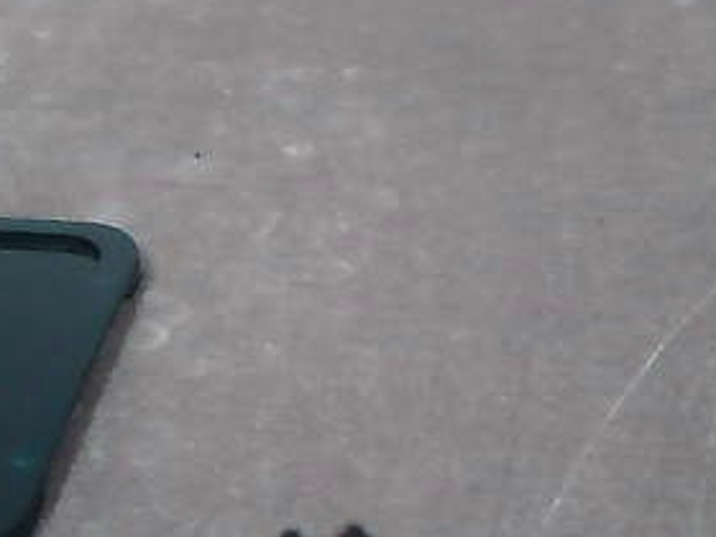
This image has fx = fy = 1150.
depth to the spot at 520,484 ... 30.3 cm
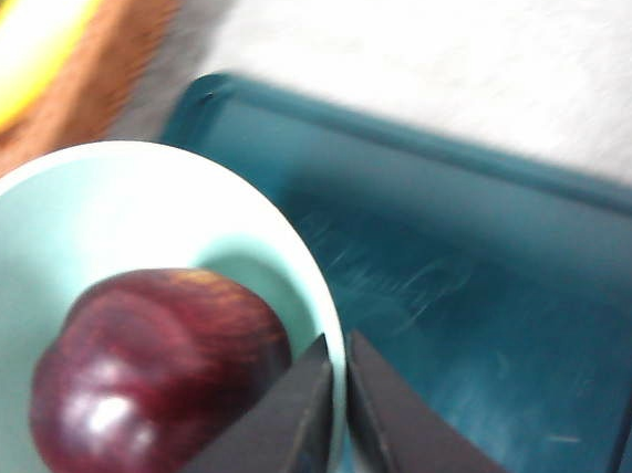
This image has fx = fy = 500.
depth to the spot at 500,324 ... 21.2 cm
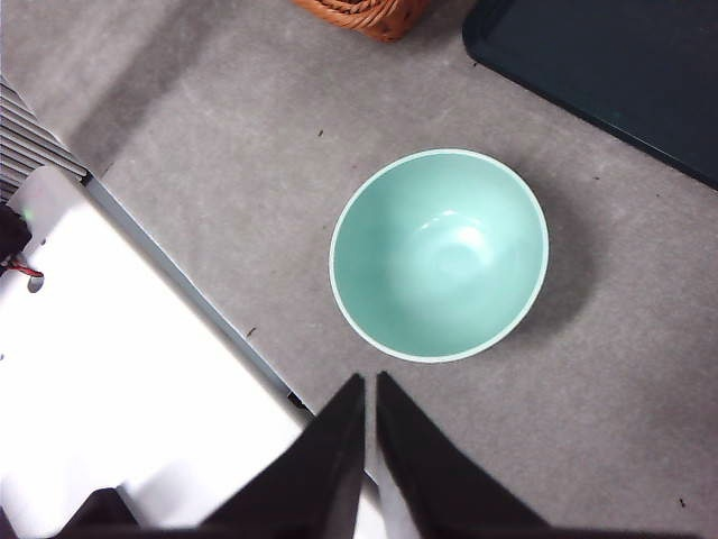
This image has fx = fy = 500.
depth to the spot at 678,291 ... 27.6 cm
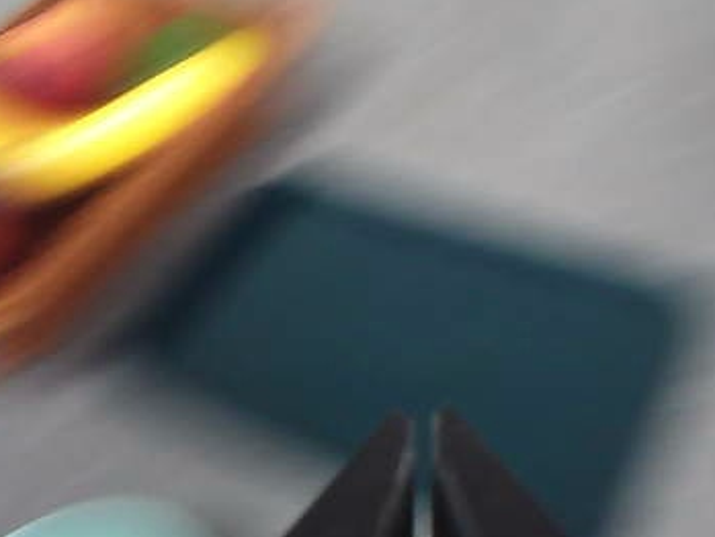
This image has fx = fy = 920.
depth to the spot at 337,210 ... 52.6 cm
